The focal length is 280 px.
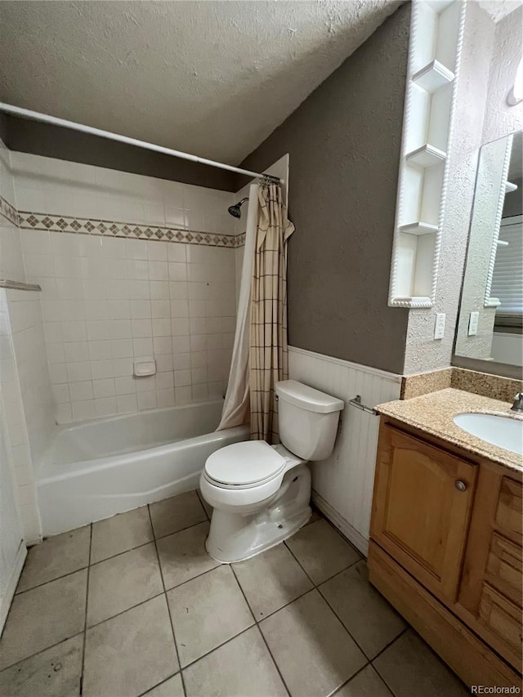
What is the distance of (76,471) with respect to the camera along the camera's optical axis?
4.87 feet

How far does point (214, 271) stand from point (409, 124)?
1609 mm

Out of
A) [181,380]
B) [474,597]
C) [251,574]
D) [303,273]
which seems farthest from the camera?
[181,380]

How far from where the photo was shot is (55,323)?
1.87 meters

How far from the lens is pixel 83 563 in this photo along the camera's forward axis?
1312mm

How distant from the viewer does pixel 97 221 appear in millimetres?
1898

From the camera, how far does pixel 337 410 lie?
135cm

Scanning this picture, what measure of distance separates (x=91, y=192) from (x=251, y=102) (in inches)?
46.5

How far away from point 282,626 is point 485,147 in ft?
6.77

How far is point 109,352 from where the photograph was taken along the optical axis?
2.05 m

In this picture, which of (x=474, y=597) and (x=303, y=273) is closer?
(x=474, y=597)

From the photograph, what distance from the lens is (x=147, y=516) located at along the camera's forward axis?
1594 millimetres

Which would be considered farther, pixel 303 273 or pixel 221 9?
pixel 303 273

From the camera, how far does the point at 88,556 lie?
1351mm

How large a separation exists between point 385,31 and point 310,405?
1.56 metres

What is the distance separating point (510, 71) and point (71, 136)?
7.56 ft

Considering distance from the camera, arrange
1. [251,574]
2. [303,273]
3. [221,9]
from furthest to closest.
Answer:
1. [303,273]
2. [251,574]
3. [221,9]

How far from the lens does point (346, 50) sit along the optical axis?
120cm

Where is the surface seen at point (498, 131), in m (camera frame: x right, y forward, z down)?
(0.95, 1.11, -0.87)

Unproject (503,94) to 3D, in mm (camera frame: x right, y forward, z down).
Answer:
(949, 1086, -996)

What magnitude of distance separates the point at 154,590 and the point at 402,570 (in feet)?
3.33

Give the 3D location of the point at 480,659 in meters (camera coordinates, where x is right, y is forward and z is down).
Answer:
(0.65, 0.82, 0.92)
